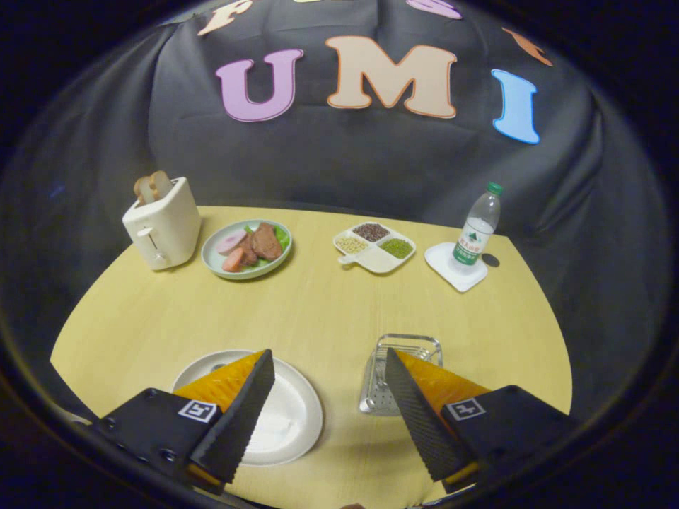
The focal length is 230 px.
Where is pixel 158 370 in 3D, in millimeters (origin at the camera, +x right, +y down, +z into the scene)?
(-305, 219, 248)

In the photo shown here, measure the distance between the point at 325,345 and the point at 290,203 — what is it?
1.844 ft

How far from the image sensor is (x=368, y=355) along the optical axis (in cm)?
31.7

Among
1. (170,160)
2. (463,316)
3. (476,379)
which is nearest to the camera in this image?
(476,379)

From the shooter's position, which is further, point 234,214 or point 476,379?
point 234,214

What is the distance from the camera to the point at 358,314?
37.9 centimetres

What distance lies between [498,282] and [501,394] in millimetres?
484

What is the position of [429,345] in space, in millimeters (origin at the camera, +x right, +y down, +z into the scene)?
(145, 164, 323)

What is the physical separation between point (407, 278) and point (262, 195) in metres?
0.566

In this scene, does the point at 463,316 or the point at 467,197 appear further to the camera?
the point at 467,197

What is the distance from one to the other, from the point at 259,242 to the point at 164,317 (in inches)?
10.90

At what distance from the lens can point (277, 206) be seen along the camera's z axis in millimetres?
755

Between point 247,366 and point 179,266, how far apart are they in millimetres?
477

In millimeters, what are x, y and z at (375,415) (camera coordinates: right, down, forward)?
(50, 245, 235)

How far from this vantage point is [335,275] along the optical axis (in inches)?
17.95

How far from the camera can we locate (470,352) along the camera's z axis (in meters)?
0.312

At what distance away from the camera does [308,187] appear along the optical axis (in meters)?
0.695

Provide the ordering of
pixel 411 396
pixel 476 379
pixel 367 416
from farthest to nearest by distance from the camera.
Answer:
1. pixel 476 379
2. pixel 367 416
3. pixel 411 396

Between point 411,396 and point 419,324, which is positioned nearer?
point 411,396

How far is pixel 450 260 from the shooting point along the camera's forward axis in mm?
469

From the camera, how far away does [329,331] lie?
0.352 m

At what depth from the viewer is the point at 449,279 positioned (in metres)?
0.439

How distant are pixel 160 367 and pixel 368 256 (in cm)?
47.5
